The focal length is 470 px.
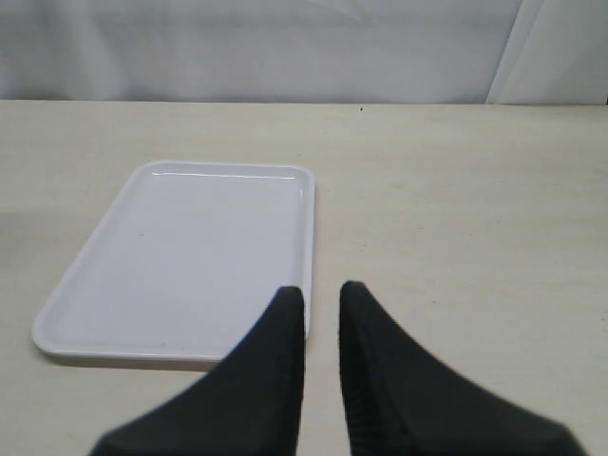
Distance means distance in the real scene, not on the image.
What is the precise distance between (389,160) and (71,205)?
0.353 m

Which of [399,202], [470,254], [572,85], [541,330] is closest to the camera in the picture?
[541,330]

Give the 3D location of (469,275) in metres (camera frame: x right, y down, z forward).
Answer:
(0.142, 0.057, 0.400)

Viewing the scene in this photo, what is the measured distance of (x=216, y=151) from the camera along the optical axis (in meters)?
0.579

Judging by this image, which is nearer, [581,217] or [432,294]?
[432,294]

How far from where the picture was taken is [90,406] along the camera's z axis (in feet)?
0.991

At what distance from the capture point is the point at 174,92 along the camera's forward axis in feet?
2.363

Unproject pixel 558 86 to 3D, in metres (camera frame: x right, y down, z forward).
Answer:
(0.370, -0.177, 0.686)

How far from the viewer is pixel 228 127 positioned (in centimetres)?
63.6

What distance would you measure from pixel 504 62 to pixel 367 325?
2.223 feet

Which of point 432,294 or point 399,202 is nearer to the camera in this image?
point 432,294

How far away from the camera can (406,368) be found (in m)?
0.076

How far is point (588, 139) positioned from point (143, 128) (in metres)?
0.589

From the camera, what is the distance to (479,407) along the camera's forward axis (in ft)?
0.206

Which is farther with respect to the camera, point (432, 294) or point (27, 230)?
point (27, 230)

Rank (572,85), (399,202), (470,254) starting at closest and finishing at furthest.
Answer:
(470,254), (399,202), (572,85)

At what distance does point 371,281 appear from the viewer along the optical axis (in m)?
0.392

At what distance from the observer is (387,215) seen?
1.544 feet

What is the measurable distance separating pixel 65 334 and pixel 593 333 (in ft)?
1.283

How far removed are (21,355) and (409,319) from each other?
28.1 cm

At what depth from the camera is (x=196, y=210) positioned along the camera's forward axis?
473 mm

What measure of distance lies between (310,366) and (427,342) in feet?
0.287

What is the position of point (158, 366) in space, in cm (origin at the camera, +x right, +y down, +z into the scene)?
(-10.1, 11.0, 32.9)
